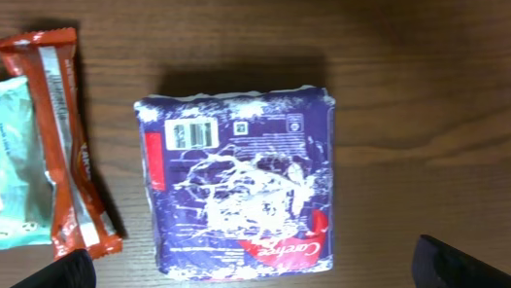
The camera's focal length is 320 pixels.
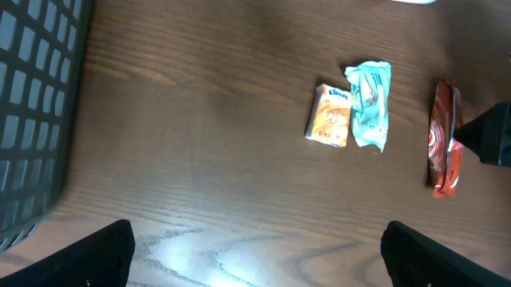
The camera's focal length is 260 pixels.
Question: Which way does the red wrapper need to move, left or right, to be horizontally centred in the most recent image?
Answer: left

